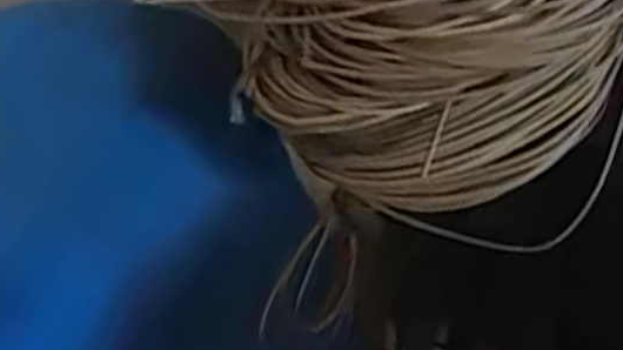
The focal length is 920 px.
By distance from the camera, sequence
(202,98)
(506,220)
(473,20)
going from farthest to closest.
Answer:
(202,98)
(506,220)
(473,20)

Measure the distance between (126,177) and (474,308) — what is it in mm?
393

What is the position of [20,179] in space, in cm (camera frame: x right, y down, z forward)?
(-30.8, 0.4, 99.8)

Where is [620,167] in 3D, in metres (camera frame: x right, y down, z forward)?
(0.257, -0.006, 0.750)

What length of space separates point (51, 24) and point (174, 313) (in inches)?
13.25

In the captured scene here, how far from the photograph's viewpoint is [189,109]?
910 millimetres

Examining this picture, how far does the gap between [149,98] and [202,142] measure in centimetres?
7.3

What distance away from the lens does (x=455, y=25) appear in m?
0.548

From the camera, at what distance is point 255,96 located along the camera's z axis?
66.7cm

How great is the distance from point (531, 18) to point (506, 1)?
0.022 m

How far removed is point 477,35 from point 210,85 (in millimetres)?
415

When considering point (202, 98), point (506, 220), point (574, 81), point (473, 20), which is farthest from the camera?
point (202, 98)

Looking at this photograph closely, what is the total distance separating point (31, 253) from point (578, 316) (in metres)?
0.589

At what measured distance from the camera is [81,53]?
932 millimetres

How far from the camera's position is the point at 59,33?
930mm

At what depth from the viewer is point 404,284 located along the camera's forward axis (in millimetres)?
1011

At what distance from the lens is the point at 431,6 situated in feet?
1.817

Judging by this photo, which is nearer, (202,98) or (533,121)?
(533,121)

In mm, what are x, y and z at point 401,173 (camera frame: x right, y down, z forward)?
(63, -1, 636)

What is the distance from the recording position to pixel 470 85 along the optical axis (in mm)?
573

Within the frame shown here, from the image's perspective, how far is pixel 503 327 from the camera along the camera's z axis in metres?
0.991

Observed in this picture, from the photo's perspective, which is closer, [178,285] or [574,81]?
[574,81]

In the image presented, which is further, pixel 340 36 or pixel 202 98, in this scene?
pixel 202 98
